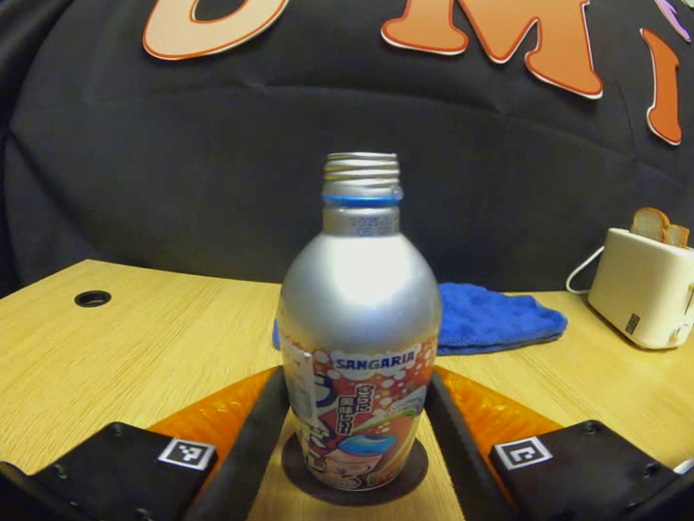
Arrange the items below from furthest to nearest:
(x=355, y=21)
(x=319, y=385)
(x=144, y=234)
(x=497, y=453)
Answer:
(x=144, y=234) → (x=355, y=21) → (x=319, y=385) → (x=497, y=453)

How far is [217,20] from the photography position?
0.901ft

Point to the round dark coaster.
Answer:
(407, 478)

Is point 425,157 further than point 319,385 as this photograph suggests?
Yes

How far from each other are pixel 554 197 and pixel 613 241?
0.493ft

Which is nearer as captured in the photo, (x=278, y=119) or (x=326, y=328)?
(x=326, y=328)

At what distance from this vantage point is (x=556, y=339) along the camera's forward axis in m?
0.316

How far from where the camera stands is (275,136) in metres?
0.344

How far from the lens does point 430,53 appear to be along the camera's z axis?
297mm

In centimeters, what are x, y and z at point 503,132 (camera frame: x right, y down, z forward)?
(21.4, -19.4, 34.6)

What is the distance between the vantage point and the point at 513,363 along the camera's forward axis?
0.274m

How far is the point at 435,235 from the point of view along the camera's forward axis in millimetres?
411

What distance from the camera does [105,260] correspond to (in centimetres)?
41.5

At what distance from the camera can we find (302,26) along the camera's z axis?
0.283m

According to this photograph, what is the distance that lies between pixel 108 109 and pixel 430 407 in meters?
0.557

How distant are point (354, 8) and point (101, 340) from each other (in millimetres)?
538

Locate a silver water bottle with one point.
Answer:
[359, 303]

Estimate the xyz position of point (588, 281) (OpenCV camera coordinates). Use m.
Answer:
(0.471, 0.056, 0.468)

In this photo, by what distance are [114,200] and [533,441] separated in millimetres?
541
